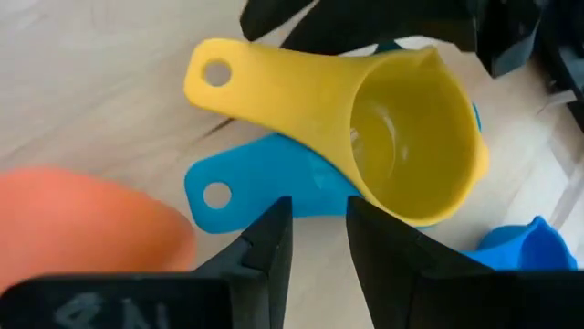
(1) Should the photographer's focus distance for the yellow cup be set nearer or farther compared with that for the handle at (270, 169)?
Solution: farther
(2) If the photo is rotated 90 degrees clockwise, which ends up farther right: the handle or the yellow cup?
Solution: the yellow cup
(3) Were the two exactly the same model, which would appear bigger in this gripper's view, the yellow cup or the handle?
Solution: the handle
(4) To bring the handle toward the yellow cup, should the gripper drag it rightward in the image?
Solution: yes
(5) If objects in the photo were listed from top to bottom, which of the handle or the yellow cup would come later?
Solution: the handle
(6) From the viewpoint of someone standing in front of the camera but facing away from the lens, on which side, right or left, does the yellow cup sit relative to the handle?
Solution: right
